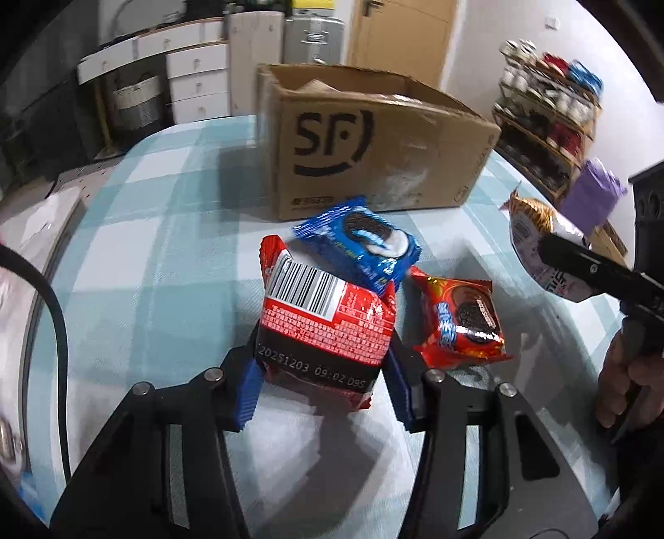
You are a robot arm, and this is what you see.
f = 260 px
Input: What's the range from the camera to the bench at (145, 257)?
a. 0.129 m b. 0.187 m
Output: b
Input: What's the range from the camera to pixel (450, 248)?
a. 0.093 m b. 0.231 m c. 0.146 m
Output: b
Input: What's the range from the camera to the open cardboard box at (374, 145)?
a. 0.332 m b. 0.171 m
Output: b
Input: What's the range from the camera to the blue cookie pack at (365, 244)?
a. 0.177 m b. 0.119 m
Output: a
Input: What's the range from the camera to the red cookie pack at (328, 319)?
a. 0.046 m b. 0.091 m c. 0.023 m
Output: b
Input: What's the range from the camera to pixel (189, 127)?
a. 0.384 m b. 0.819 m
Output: a
